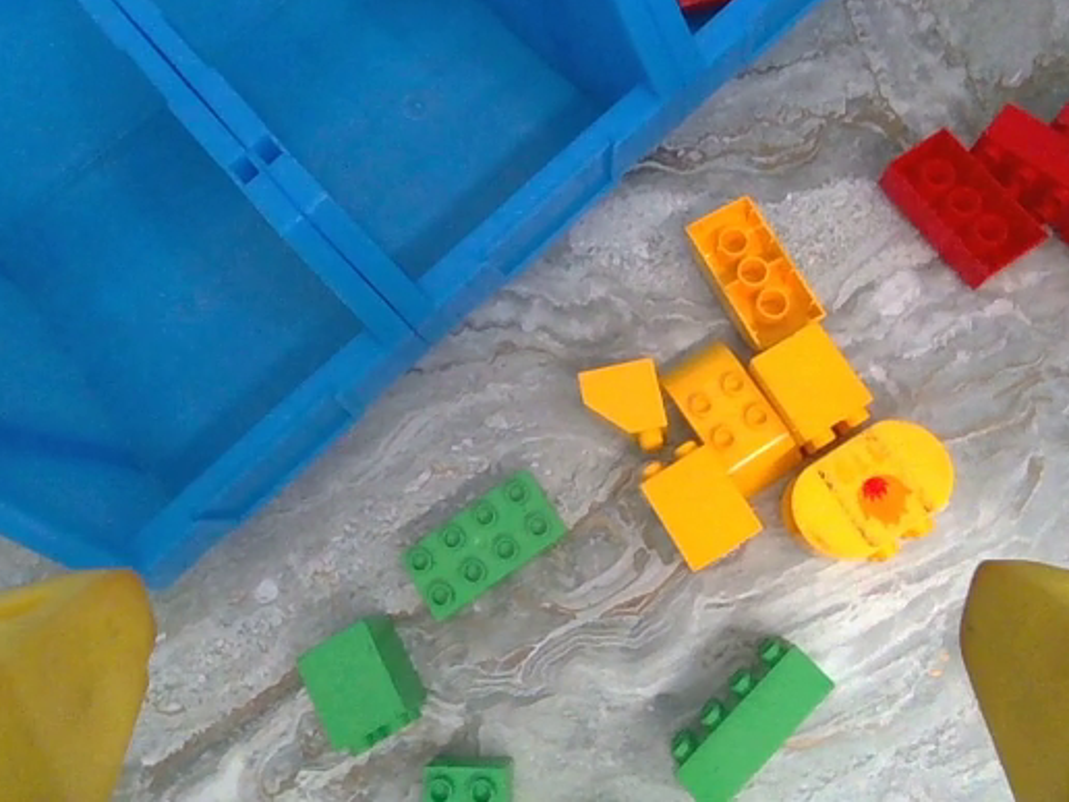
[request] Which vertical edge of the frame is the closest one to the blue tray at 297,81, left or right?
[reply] Left
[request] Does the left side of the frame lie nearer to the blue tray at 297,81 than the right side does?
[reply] Yes
